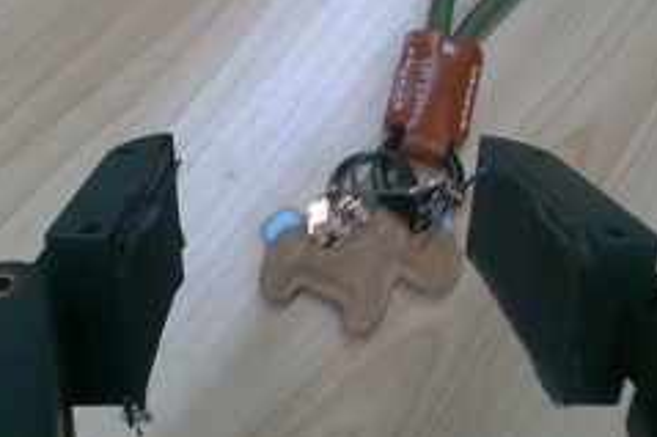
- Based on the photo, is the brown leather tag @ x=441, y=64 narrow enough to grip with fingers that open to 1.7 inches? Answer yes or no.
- Yes
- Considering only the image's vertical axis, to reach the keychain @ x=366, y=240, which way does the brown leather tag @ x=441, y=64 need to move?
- Down
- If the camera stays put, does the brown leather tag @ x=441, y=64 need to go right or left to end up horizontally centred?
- Left
